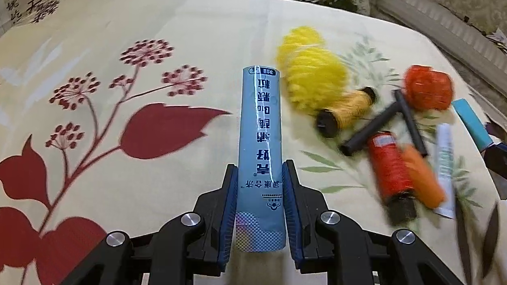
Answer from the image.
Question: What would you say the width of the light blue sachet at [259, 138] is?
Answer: About 20 millimeters.

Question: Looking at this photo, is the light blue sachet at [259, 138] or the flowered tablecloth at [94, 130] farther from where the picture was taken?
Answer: The flowered tablecloth.

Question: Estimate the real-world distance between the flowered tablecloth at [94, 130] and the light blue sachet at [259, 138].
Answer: About 140 millimeters.

